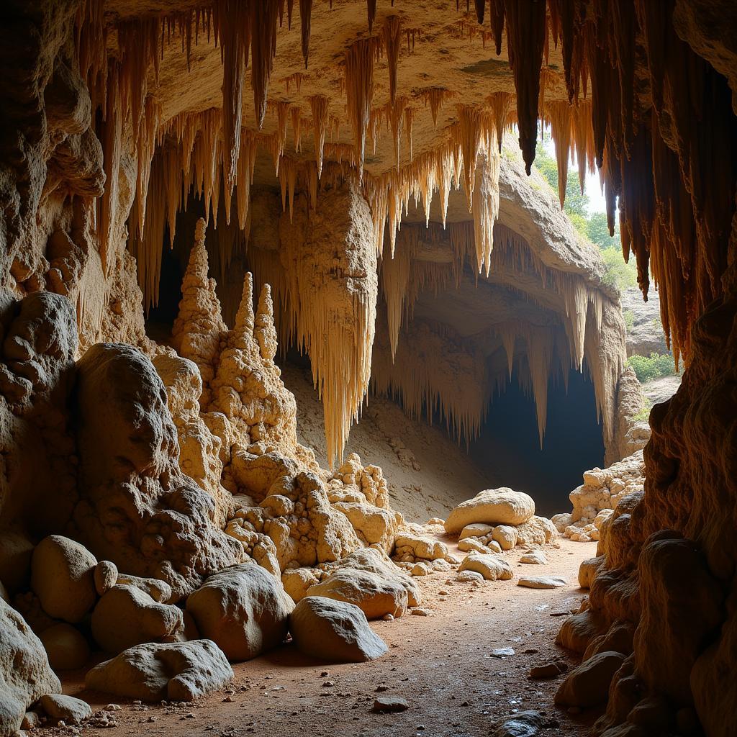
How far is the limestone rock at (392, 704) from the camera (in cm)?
403.9
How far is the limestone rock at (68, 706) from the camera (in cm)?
365.2
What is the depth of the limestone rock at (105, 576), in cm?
475.8
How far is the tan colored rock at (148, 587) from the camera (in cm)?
502.0
